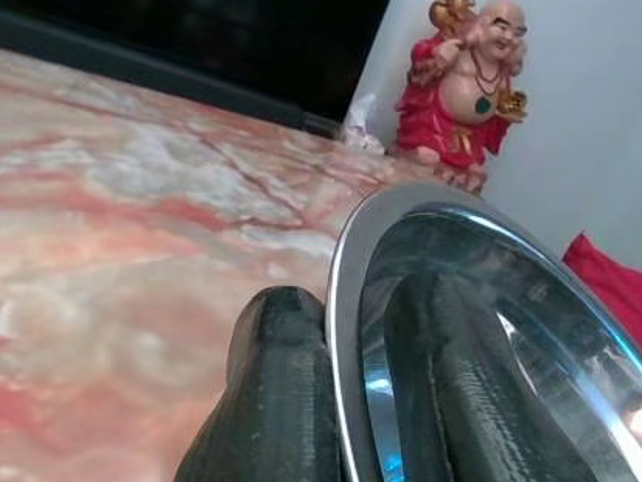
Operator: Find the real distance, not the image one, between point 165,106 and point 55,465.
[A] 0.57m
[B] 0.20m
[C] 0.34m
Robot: [A] 0.57m
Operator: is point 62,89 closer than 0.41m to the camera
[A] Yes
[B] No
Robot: [B] No
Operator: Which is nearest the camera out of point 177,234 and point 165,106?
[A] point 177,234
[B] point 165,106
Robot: [A] point 177,234
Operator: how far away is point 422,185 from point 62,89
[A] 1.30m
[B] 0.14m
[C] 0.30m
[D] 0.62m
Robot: [D] 0.62m
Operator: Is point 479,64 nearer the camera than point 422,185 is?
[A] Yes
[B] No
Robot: [B] No
